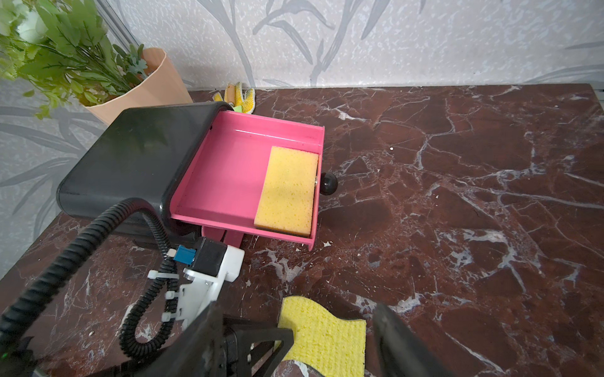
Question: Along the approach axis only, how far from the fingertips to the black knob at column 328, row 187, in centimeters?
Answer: 19.6 centimeters

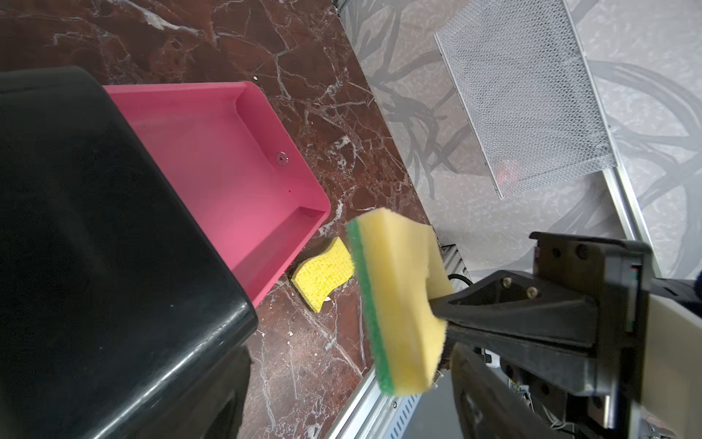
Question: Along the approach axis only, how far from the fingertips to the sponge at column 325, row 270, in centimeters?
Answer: 26.1 centimeters

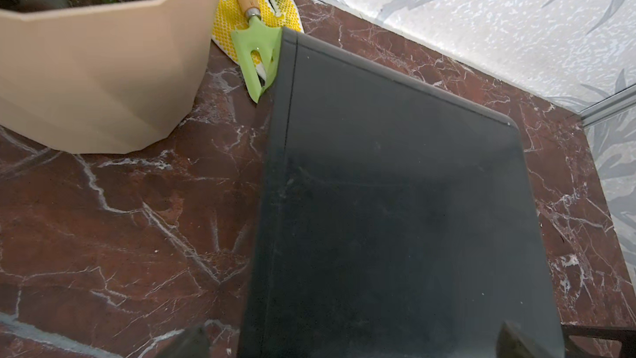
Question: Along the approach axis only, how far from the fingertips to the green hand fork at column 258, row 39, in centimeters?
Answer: 32.2 centimeters

